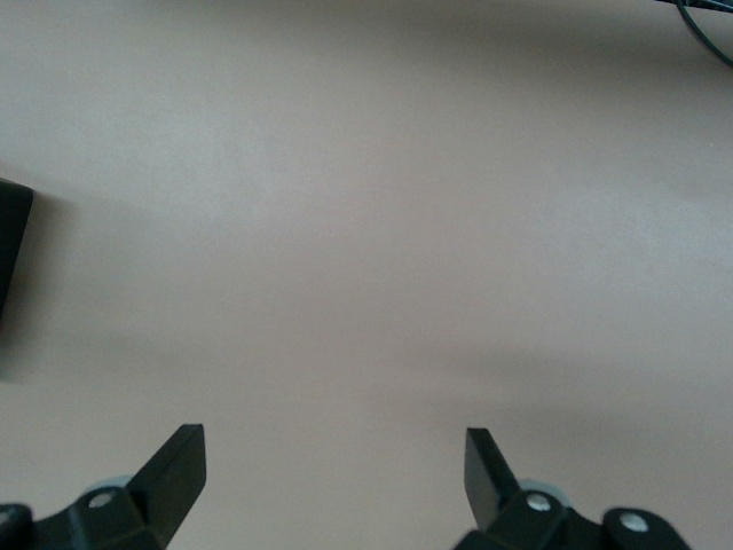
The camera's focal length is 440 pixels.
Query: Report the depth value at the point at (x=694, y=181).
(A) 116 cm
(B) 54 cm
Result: B
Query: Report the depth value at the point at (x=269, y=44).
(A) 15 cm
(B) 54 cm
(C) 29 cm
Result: B
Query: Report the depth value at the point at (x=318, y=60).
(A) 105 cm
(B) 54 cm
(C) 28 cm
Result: B
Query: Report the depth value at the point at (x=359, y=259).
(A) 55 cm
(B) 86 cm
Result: A
